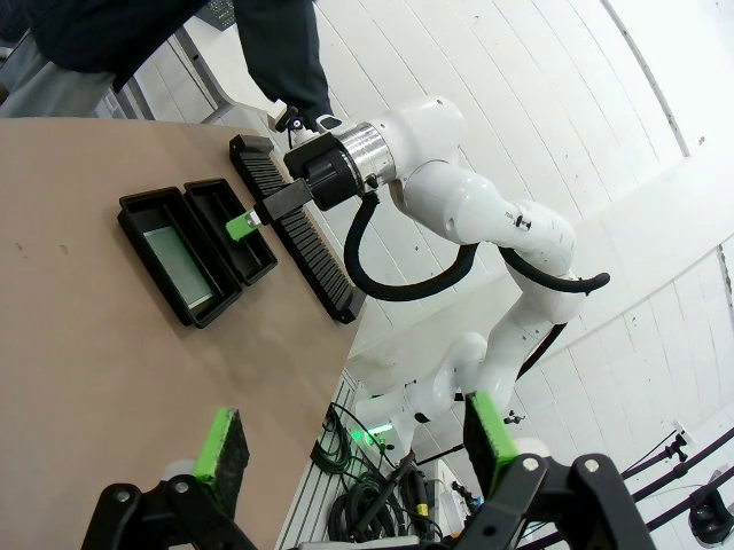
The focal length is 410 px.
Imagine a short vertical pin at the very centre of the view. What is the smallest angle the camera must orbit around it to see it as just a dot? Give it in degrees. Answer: 75
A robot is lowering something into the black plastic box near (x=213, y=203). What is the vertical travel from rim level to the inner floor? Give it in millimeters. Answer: 26
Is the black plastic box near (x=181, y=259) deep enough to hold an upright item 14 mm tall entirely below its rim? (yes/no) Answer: yes
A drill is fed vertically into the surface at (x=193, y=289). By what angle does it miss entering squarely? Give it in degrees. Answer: 0
